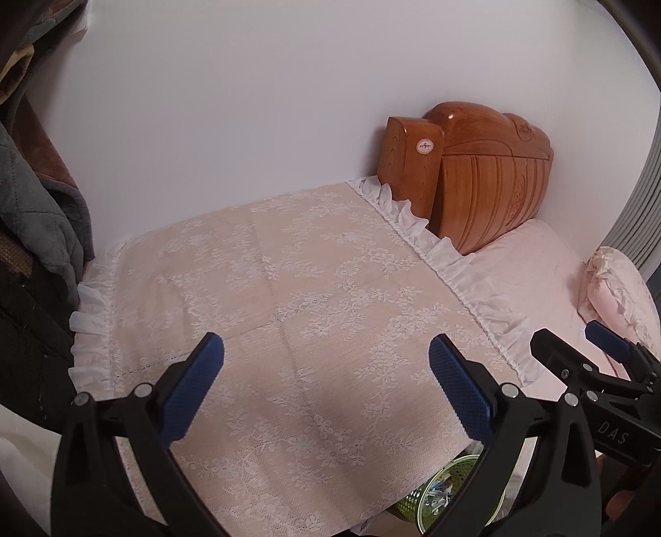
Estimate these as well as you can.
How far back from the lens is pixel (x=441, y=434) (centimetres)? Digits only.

24.8

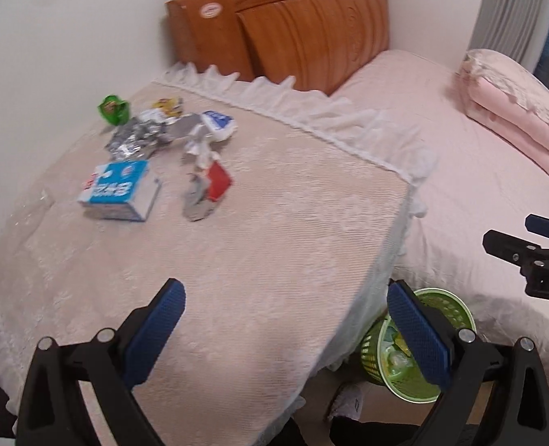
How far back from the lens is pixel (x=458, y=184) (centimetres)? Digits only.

65.1

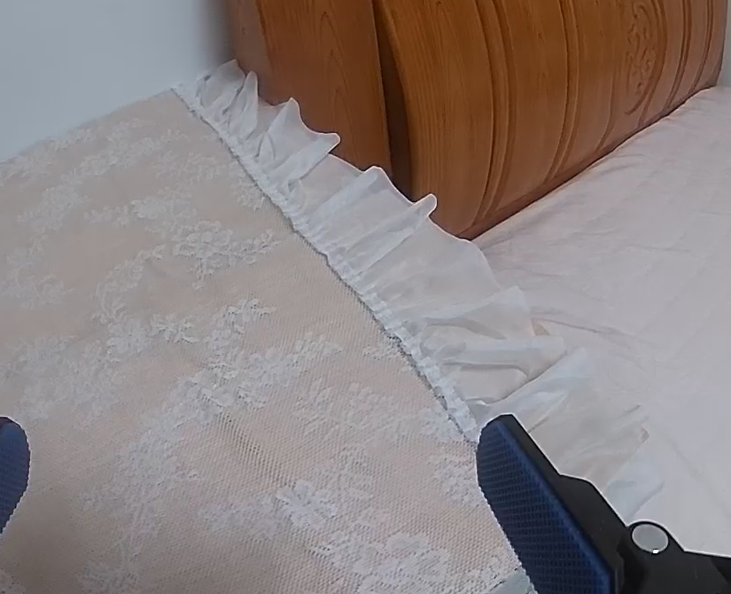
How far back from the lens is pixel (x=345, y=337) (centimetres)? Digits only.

37.0

